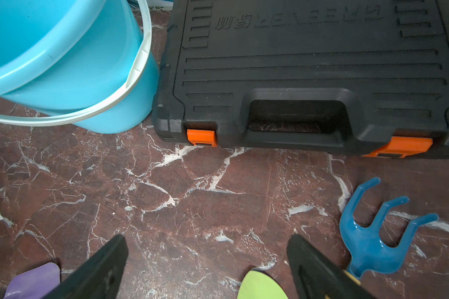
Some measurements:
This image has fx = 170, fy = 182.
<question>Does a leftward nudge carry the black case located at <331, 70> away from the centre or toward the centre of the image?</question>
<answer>Toward the centre.</answer>
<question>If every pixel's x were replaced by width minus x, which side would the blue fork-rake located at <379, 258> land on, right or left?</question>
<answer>Left.</answer>
